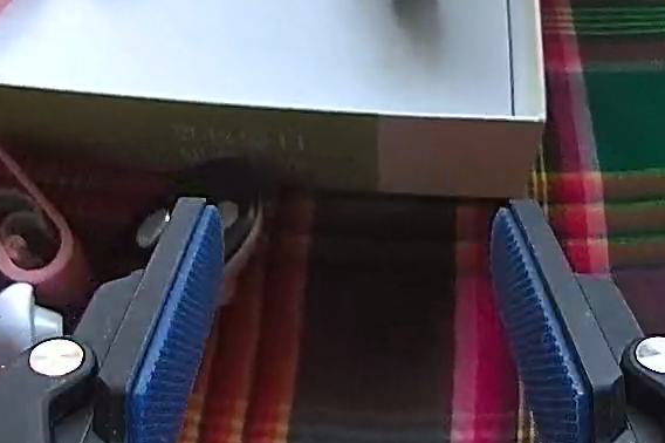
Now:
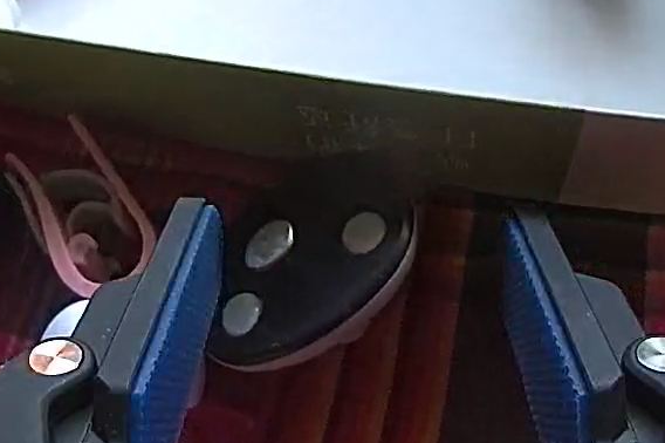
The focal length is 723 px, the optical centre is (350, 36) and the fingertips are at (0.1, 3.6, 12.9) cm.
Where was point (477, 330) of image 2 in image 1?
[321, 290]
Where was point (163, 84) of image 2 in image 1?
[68, 116]
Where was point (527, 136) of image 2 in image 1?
[351, 138]
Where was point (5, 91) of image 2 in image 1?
out of view
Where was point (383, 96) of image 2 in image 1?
[232, 112]
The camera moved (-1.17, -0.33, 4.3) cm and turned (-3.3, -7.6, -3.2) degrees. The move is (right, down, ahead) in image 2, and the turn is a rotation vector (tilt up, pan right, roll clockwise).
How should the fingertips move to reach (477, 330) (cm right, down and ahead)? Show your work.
Same point in image 1: (321, 290)
Lens distortion: too large to triangulate
Depth by eye ~ 12.7 cm
Right of the camera ~ 2.4 cm
Down from the camera ~ 5.6 cm
Offset = (right, down, depth) - fingertips = (2.4, 5.6, 12.7) - (0.1, 3.6, 12.9) = (2.3, 2.0, -0.2) cm
Between the fingers? maybe
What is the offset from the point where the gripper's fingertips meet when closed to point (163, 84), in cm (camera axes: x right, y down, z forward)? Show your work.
Same point in image 1: (68, 116)
Lens distortion: too large to triangulate
Depth by eye ~ 13.7 cm
Right of the camera = (x - centre x) * depth / focal length = (163 - 350) * 13.7 / 723 = -3.5 cm
Down from the camera = (y - centre y) * depth / focal length = (84 - 36) * 13.7 / 723 = 0.9 cm
Offset = (right, down, depth) - fingertips = (-3.5, 0.9, 13.7) - (0.1, 3.6, 12.9) = (-3.6, -2.7, 0.8) cm
Between the fingers? no
